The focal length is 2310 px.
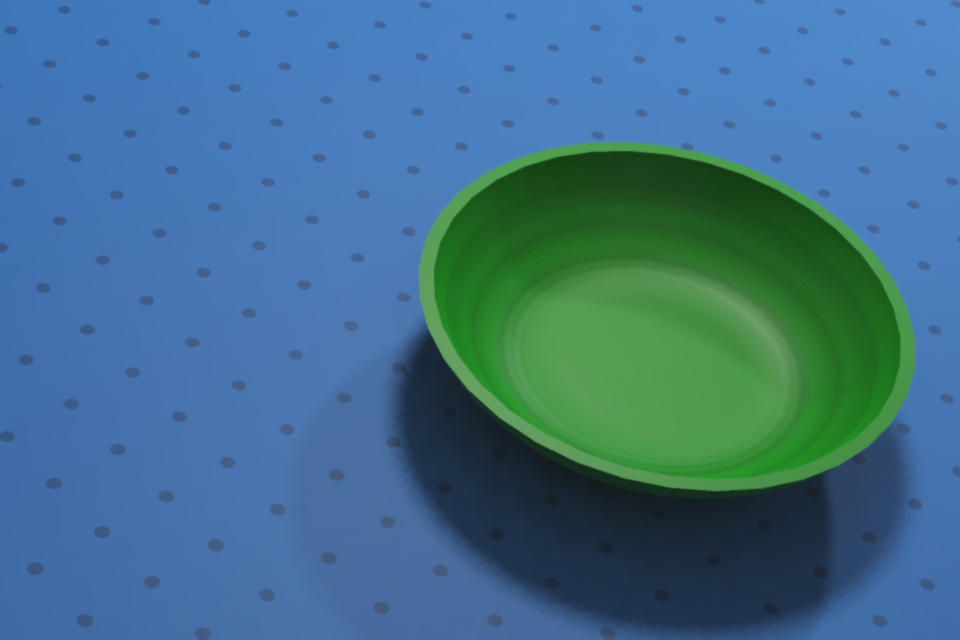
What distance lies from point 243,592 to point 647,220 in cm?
13.3

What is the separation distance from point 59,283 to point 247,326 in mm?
40

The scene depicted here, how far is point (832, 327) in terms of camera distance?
0.485m

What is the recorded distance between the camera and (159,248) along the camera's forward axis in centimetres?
48.8

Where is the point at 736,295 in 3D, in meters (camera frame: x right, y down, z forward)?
(0.055, -0.005, 0.496)

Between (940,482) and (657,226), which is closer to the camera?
(940,482)

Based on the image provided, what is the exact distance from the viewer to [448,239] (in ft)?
1.552

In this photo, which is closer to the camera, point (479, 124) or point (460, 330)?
point (460, 330)

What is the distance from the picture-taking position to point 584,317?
0.485 m

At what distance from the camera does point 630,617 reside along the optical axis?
1.421 feet

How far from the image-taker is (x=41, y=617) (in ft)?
1.355

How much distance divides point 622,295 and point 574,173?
0.094ft

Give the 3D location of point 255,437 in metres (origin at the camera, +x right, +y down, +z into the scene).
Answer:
(-0.044, 0.023, 0.452)

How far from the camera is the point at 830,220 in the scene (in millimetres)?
493

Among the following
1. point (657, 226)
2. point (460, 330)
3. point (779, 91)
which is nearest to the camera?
point (460, 330)

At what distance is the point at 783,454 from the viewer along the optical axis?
460 millimetres

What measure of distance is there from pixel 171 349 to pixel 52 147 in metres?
0.067

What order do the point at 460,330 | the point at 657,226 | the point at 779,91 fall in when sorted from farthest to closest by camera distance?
the point at 779,91 > the point at 657,226 > the point at 460,330

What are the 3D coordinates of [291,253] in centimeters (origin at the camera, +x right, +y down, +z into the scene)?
(-4.0, -1.4, 49.3)

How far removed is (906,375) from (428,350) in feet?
0.319

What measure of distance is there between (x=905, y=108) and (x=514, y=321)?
13.7cm

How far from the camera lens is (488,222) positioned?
0.485m

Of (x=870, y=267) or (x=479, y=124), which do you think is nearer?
(x=870, y=267)
